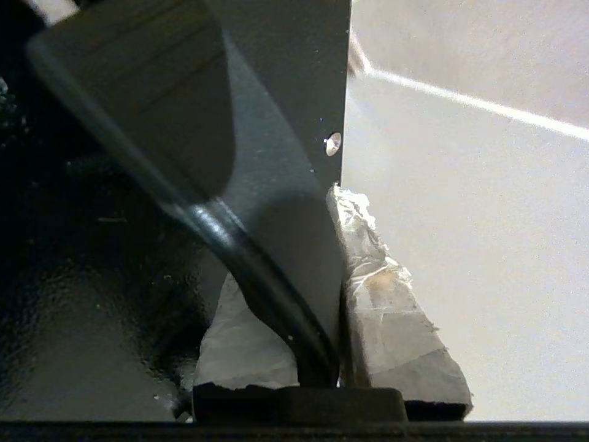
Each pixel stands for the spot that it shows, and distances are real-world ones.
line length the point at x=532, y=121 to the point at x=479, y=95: 58 mm
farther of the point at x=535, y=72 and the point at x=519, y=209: the point at x=519, y=209
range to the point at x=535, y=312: 362 mm
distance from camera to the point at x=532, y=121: 409 mm
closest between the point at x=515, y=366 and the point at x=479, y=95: the point at x=515, y=366
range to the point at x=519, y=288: 375 mm
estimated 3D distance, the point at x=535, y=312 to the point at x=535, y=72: 207 mm
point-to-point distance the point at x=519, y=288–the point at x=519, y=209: 79 mm
